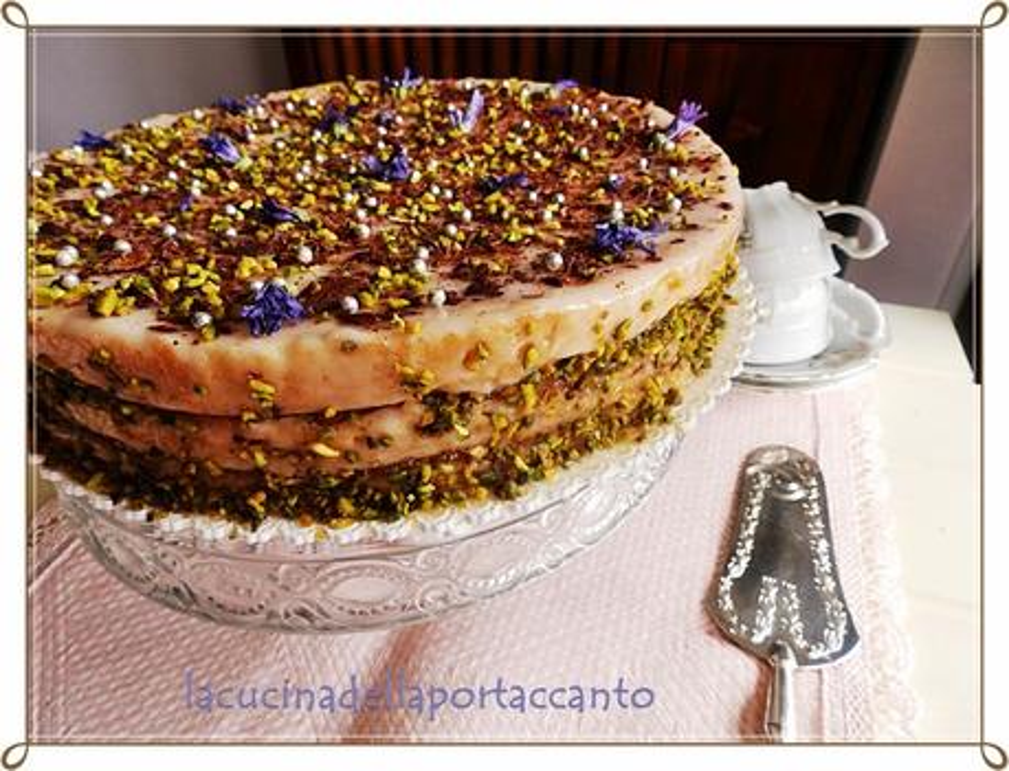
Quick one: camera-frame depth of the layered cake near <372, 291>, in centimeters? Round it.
39 cm.
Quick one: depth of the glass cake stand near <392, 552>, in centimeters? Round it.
41 cm.
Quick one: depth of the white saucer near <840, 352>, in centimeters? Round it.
57 cm.
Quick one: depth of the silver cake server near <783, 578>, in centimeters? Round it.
44 cm.
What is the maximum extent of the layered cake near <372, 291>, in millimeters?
241 mm.
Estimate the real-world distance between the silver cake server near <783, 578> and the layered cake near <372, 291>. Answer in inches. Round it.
7 in.
